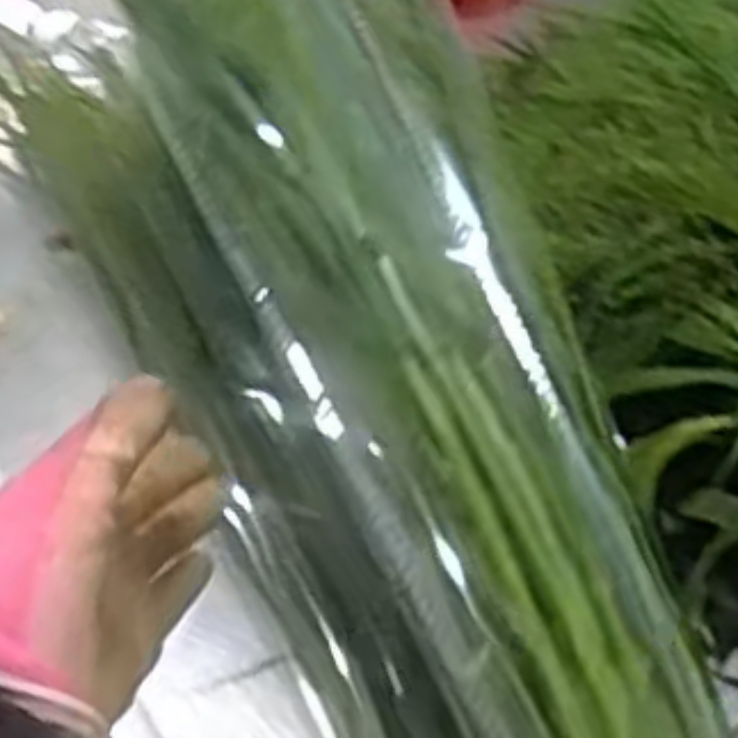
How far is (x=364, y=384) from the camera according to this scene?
47.8cm

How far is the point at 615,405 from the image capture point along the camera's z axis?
701mm

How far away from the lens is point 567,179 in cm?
73.6

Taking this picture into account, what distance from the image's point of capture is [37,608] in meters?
0.378

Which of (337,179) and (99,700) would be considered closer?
(99,700)

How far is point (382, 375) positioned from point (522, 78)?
0.532 m

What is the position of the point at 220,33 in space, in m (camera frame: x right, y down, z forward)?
(-0.053, -0.119, 0.497)

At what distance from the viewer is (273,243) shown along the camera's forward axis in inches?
19.83

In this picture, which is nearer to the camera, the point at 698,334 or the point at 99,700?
the point at 99,700

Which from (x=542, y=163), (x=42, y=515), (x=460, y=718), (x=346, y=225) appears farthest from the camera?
(x=542, y=163)

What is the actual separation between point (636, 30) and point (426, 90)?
0.352 ft

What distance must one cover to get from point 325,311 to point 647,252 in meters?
0.242

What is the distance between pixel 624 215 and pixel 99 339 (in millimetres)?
310

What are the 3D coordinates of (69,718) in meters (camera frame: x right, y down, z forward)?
(-0.080, 0.093, 0.375)

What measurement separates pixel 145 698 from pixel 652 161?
1.178 ft

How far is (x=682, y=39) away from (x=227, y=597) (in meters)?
0.358

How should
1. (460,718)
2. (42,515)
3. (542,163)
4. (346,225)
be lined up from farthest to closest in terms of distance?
1. (542,163)
2. (460,718)
3. (346,225)
4. (42,515)

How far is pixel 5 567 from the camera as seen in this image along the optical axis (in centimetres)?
38.1

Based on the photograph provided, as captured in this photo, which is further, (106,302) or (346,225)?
(106,302)

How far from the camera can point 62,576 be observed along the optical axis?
0.386 m

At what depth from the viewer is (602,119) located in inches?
27.41

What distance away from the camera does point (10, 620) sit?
0.374m

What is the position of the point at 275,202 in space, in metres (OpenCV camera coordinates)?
(-0.033, -0.059, 0.497)
